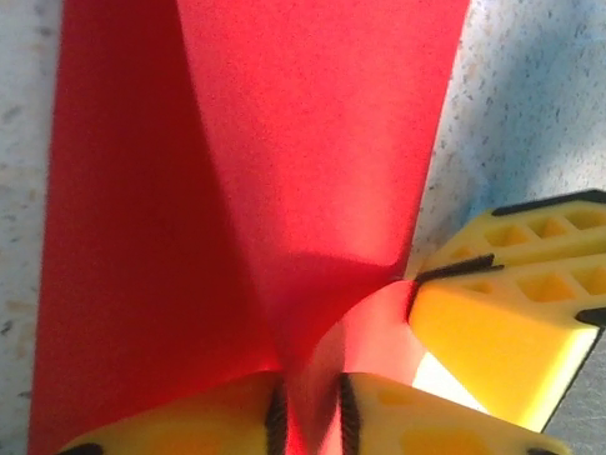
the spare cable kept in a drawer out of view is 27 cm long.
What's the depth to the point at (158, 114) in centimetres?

6.7

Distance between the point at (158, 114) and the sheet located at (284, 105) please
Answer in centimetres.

2.5

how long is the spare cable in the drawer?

the spare cable is 27 cm long.

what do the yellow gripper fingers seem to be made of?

they look like they're made of plastic or a rubbery material.

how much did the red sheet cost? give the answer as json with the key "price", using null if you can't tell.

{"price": null}

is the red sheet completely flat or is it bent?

it's bent, with a curled fold near the gripper fingers.

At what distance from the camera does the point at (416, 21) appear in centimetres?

10.6

